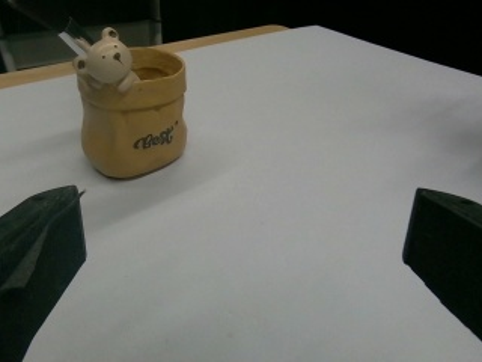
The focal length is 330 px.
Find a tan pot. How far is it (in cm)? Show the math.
Location: (134, 127)
Edge pixels: (83, 114), (180, 111)
Apparent span = √((180 − 83)² + (114 − 111)²) = 97 px
Real span ≈ 7.1 cm
Depth = focal length × real span / apparent span = 330 × 7.1 / 97 = 24.2 cm
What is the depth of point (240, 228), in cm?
22.5
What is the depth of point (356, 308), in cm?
18.3
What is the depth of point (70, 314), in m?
0.169
